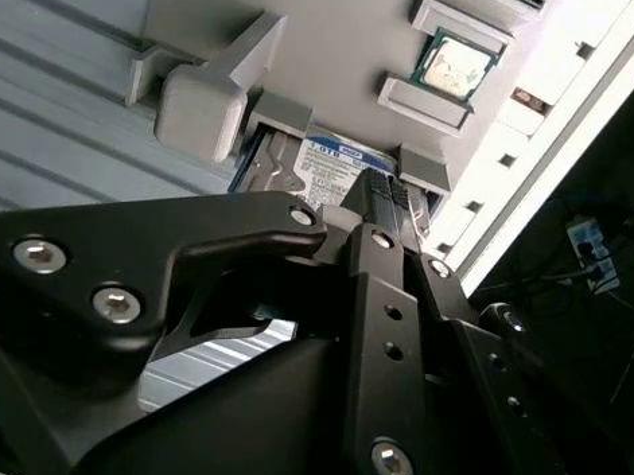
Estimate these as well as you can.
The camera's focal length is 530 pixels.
The distance from the camera to the spot at (174, 34) comes out to 13 in.
Along the camera's viewing axis, the spot at (516, 80) is 12 in out.
The disk at (329, 160) sits 12 in from the camera.
The z-distance from the camera to the spot at (76, 31) is 13 in.
The z-distance from the camera to the spot at (15, 77) is 14 in.
The extra depth of the spot at (609, 283) over the spot at (491, 310) is 47 in.
